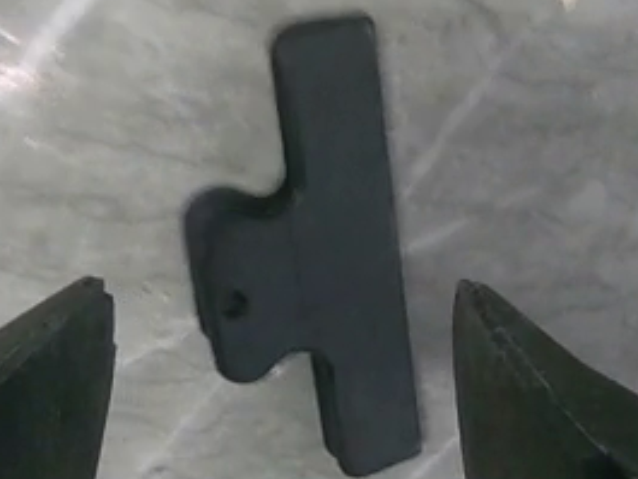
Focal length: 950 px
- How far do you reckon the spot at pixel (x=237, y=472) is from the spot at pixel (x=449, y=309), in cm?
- The distance is about 6.3 cm.
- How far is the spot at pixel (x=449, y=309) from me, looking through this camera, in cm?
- About 21.1 cm from the camera.
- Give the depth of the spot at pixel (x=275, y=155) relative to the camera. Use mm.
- Somewhere near 197 mm.
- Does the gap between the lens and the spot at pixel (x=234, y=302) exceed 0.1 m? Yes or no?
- Yes
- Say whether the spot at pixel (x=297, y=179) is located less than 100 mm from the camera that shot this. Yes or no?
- No
